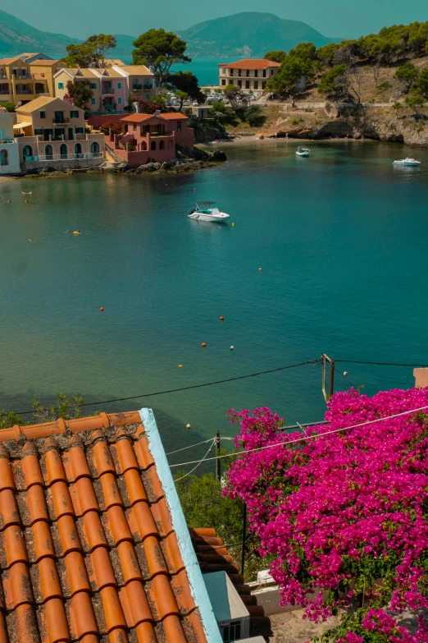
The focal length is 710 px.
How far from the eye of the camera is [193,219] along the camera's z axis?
2566 inches

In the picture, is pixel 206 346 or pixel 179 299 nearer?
pixel 206 346

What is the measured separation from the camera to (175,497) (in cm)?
653

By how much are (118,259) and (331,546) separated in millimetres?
43611

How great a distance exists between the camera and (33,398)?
1200 inches

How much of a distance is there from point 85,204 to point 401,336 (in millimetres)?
39895

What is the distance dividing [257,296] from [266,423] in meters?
29.7

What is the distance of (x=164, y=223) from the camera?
63.5 m

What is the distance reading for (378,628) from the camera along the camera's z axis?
1002cm

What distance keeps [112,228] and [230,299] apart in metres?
20.7

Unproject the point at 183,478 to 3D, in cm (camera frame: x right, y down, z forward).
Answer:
(-96, 491, 2231)

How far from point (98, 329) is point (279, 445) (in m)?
26.0

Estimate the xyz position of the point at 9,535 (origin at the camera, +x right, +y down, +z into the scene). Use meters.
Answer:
(-1.76, 1.83, 6.11)

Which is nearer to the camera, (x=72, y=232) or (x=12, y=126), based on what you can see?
(x=72, y=232)

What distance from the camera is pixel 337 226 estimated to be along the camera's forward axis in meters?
63.3

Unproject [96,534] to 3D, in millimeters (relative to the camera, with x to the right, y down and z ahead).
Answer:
(-1018, 1837, 6160)

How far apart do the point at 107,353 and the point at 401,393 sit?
71.2 ft

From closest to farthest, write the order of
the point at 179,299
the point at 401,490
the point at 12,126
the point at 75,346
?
the point at 401,490 < the point at 75,346 < the point at 179,299 < the point at 12,126

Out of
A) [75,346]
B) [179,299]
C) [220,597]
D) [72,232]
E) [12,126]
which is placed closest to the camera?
[220,597]

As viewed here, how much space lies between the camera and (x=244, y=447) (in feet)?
51.4

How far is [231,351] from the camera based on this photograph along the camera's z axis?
35.6m

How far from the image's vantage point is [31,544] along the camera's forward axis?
6.16m

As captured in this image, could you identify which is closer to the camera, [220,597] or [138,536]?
[138,536]
